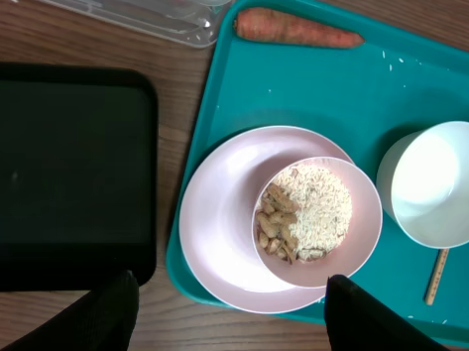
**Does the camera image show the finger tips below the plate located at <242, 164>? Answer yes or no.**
yes

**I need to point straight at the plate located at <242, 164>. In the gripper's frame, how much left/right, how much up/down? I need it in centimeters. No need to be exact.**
1 centimeter right, then 5 centimeters down

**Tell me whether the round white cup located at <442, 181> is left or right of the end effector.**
right

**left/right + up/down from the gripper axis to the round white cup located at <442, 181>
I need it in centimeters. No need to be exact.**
22 centimeters right, then 8 centimeters down

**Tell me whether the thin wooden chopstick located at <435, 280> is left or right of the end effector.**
right

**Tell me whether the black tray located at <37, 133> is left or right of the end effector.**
left

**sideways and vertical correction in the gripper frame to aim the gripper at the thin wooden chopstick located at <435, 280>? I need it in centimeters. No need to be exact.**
23 centimeters right, then 19 centimeters down

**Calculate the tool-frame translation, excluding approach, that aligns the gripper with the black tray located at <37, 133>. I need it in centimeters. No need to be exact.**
18 centimeters left, then 2 centimeters down

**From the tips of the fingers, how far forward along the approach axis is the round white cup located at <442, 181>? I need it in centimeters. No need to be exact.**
around 23 centimeters

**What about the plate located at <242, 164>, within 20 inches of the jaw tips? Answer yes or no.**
yes

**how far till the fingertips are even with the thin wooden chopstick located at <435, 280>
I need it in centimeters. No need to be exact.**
around 20 centimeters

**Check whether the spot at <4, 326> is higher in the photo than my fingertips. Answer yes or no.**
no

